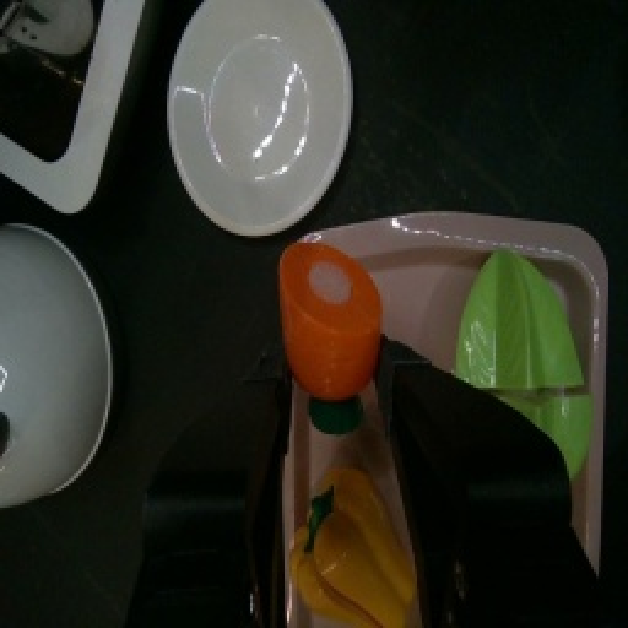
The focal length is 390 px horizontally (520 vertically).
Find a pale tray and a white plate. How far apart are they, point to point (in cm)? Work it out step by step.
Pale tray: at (570, 241), depth ≈ 17.3 cm
White plate: at (258, 111), depth ≈ 20.0 cm
Offset in the image plane ≈ 15.5 cm
Depth offset = 20.0 - 17.3 = 2.7 cm
Straight-line distance = √(offset in the image plane² + depth offset²) = √(15.5² + 2.7²) = 15.7 cm
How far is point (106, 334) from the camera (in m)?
0.21
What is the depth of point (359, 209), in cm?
20.0
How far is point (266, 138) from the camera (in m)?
0.20
